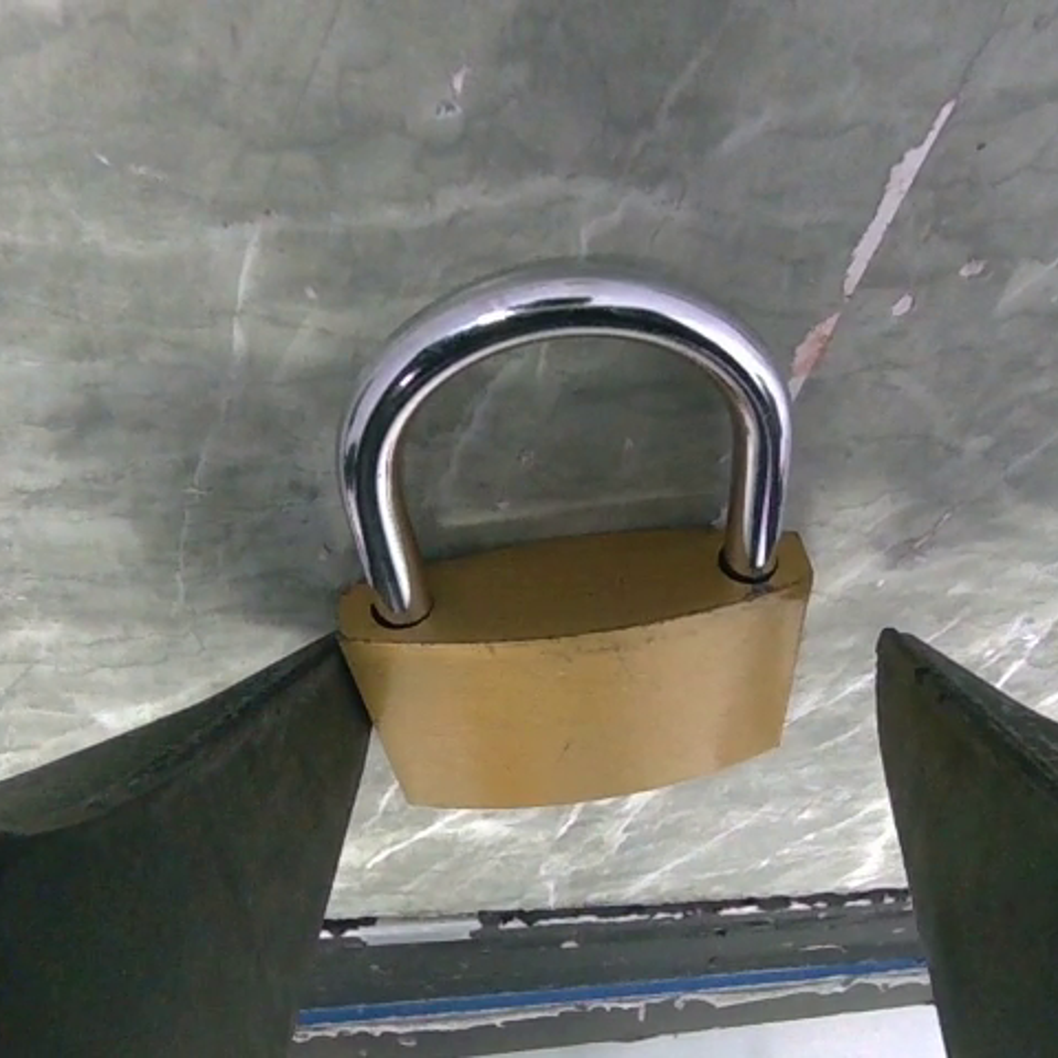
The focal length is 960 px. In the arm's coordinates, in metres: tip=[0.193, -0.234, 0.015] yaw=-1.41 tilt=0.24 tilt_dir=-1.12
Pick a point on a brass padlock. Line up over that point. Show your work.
Brass padlock: pixel (585, 682)
Spot straight below the gripper: (624, 646)
Offset right in the picture ~ -0.007 m
Offset up in the picture ~ 0.010 m, ignoring height (the point only appears below the landing spot because of the viewpoint)
Picture right, in the arm's axes = (cos(yaw), sin(yaw)) = (cos(-1.41), sin(-1.41)) = (0.160, -0.987)
Picture up, in the arm's axes = (-sin(yaw), cos(yaw)) = (0.987, 0.160)
Move = offset right * picture right + offset up * picture up = -0.007 * (0.160, -0.987) + 0.010 * (0.987, 0.160) = (0.009, 0.009) m
New position = tip + move = (0.193, -0.234) + (0.009, 0.009) = (0.202, -0.225) m
Length of the move = sqrt(0.009**2 + 0.009**2) = 0.013 m
Lined up already (within 0.02 m)? 0.013 < 0.02, so yes
